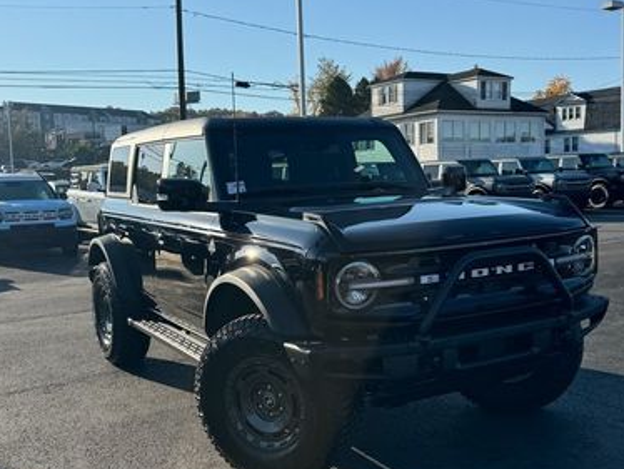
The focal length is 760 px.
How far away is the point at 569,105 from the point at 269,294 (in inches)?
2635

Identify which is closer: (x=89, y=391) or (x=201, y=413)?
(x=201, y=413)

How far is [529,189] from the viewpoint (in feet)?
75.7

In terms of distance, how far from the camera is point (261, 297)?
12.7 ft

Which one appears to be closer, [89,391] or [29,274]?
[89,391]

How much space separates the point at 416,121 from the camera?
2007 inches

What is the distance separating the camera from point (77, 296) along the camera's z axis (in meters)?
10.8

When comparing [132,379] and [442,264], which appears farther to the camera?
[132,379]

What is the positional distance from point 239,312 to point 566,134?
207 ft

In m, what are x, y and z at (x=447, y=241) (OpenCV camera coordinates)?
(0.68, 0.03, 3.75)

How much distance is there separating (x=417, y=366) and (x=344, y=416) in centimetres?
48

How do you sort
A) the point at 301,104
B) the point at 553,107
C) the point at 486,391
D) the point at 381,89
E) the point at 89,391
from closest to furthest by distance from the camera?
the point at 486,391 < the point at 89,391 < the point at 301,104 < the point at 381,89 < the point at 553,107

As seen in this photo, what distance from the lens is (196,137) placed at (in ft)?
17.5

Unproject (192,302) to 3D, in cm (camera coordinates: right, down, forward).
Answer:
(-78, 45, 497)

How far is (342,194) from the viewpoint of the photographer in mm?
5216

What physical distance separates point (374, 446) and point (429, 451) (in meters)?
0.35

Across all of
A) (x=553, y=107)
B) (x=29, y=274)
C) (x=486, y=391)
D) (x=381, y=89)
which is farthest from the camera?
(x=553, y=107)

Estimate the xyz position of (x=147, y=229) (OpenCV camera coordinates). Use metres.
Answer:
(-1.24, -0.03, 5.79)

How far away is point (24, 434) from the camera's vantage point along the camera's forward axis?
5048mm

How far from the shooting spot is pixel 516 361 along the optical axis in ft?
12.6

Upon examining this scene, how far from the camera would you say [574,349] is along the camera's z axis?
4.65m

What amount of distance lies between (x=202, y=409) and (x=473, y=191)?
19736mm

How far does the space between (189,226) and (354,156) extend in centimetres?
133
